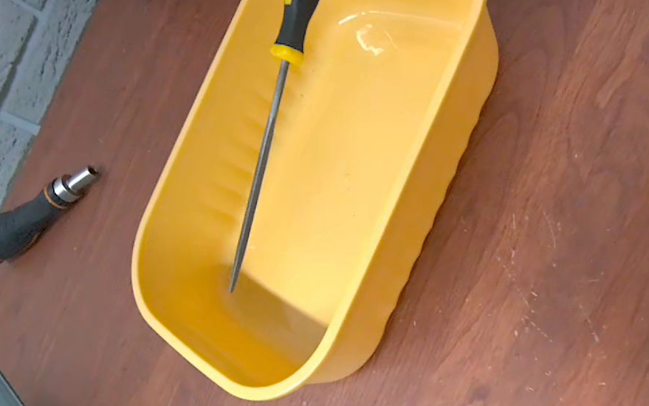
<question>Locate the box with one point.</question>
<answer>(411, 210)</answer>
